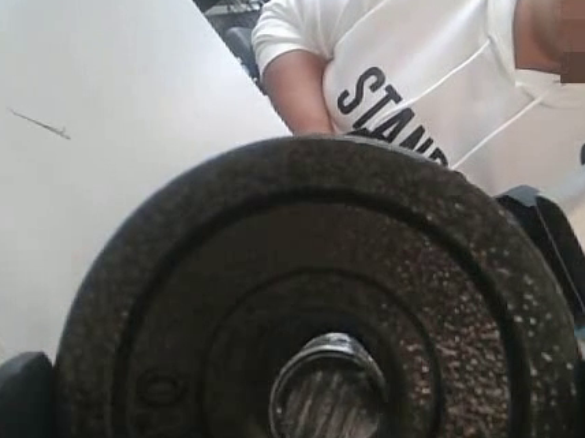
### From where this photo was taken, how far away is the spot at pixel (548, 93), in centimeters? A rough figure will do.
about 75 cm

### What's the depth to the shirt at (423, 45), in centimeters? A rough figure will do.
about 80 cm

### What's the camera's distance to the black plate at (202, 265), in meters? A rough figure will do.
about 0.11 m

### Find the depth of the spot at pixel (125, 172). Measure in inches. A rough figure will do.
about 15 in

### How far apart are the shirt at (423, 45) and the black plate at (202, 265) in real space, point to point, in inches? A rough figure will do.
about 29 in

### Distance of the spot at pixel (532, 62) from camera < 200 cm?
yes

